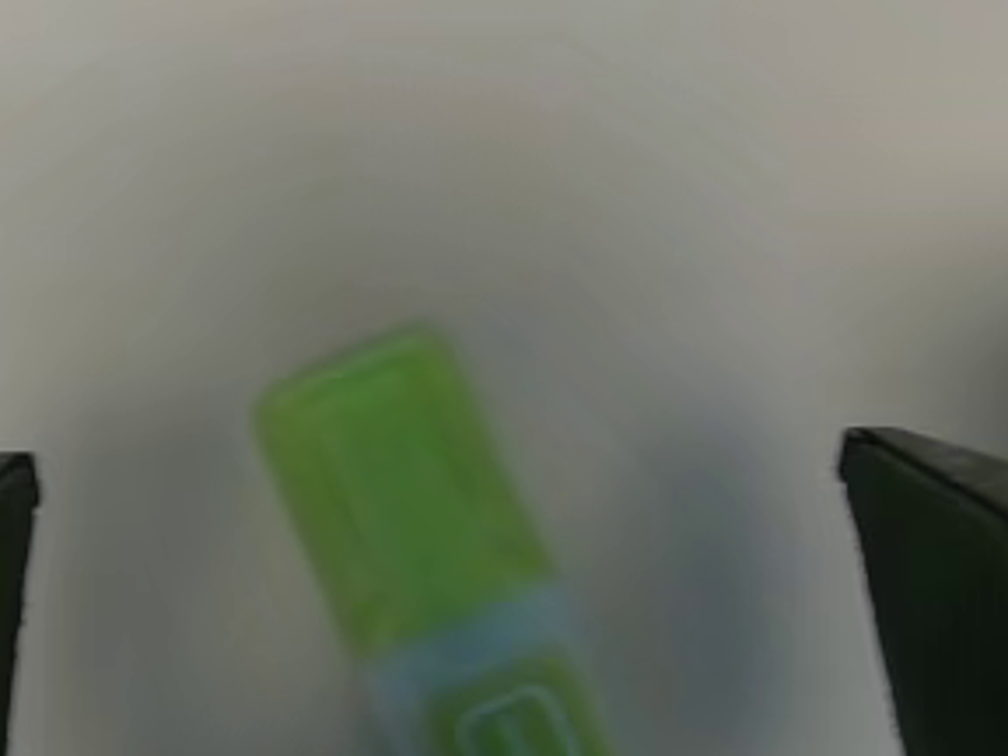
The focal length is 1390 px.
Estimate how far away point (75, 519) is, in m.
0.169
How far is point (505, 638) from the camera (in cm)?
15.5
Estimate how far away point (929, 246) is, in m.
0.174
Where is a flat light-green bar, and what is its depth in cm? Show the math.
Location: (481, 680)
Edge pixels: (387, 735), (577, 653)
Apparent size = √((577 − 387)² + (735 − 653)²) = 207 px
Real size ≈ 2.3 cm
Distance = focal length × real size ÷ apparent size = 1390 × 2.3 ÷ 207 = 15.4 cm
